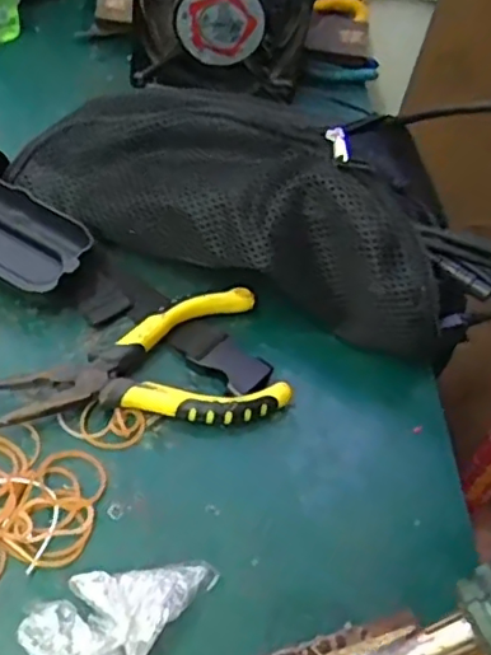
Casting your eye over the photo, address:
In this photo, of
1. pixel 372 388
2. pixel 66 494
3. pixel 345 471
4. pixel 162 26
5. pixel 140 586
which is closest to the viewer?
pixel 140 586

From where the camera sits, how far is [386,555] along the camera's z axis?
0.336 meters

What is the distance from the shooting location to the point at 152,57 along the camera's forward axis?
515 mm

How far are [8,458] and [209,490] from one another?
0.319 feet

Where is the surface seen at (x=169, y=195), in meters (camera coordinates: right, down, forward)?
(-0.042, -0.073, 0.389)

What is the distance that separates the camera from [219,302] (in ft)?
1.298

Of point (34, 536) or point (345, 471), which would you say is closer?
point (34, 536)

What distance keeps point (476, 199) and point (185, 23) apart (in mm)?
437

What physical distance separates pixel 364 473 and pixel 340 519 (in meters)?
0.030

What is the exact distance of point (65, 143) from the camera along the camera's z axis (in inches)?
16.05

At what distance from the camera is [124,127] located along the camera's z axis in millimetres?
402

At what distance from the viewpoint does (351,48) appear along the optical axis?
55.4 cm

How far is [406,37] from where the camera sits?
710mm

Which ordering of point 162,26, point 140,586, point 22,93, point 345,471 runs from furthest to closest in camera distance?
1. point 22,93
2. point 162,26
3. point 345,471
4. point 140,586

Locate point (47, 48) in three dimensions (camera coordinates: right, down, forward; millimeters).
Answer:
(-163, -230, 579)

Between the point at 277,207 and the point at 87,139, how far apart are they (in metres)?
0.120

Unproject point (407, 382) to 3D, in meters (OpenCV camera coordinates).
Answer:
(0.090, 0.031, 0.402)

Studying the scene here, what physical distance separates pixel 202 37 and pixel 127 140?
142 mm

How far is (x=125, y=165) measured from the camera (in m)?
0.402

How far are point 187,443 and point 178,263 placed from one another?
11.3 centimetres

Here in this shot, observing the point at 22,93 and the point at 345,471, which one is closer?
the point at 345,471

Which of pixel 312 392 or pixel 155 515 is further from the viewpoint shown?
pixel 312 392

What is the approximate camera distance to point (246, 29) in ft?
1.607
